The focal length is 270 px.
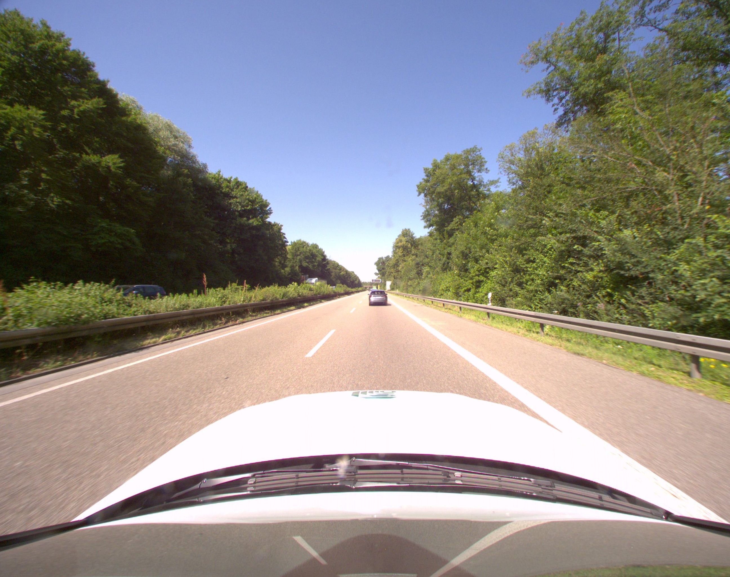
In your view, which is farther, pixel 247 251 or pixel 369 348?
pixel 247 251

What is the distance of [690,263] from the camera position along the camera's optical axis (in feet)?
19.6

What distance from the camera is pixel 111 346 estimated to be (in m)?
6.87

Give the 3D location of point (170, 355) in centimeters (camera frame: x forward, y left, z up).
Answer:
(641, 469, -159)

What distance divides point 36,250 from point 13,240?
1169mm

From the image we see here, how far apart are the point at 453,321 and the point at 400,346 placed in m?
6.06

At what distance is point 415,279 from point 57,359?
4789cm

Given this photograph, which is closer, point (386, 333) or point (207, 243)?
point (386, 333)

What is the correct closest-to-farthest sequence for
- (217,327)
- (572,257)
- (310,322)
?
1. (572,257)
2. (217,327)
3. (310,322)

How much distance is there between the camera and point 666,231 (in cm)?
694

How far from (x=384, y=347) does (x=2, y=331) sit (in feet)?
24.0

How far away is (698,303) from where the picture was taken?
5.55 meters

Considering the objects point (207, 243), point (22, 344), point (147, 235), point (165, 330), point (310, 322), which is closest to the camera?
point (22, 344)

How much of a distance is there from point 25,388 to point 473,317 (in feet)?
45.3

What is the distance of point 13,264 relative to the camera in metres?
18.4

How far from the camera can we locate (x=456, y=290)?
2279 cm

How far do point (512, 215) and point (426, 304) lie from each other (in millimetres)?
12394

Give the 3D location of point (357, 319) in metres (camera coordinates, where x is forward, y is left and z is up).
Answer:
(13.66, 0.65, -1.60)

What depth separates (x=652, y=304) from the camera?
6058 millimetres

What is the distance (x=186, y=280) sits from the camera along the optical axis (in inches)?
1427

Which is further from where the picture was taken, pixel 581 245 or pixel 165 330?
pixel 581 245

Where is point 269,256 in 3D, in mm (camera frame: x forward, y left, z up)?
(54694, 20107, 6066)

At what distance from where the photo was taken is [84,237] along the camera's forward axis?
22916 mm
